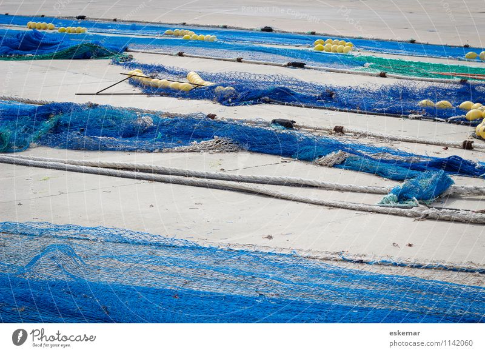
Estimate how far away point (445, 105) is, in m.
8.758
